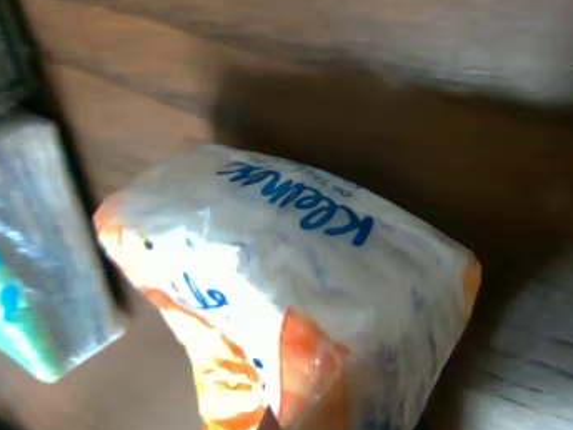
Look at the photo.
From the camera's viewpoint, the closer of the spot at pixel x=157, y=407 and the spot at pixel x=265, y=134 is the spot at pixel x=265, y=134.
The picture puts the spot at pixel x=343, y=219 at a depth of 3 inches.
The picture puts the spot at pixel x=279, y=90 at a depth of 3 inches.
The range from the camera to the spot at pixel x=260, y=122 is 3 inches.
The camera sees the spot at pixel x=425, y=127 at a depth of 3 inches.
